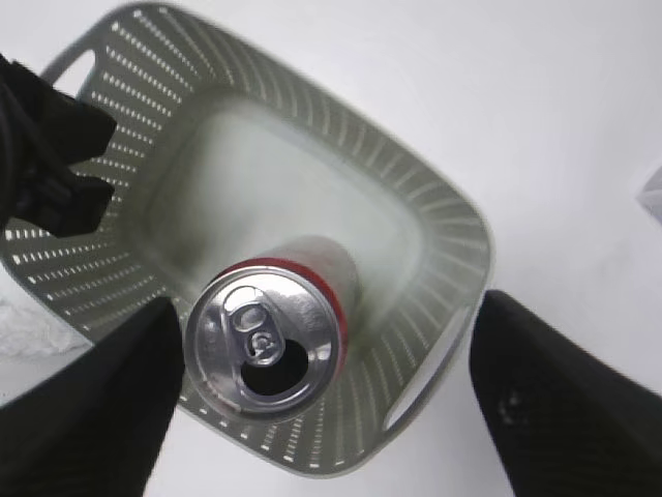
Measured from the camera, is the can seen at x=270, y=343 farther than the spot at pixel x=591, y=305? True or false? false
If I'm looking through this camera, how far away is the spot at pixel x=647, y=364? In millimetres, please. 357 millimetres
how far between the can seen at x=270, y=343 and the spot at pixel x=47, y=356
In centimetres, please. 29.7 centimetres
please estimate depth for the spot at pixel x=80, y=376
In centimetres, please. 8.3 centimetres
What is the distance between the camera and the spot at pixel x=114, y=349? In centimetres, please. 9.2 centimetres
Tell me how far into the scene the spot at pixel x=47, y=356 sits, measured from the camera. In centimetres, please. 38.3 centimetres
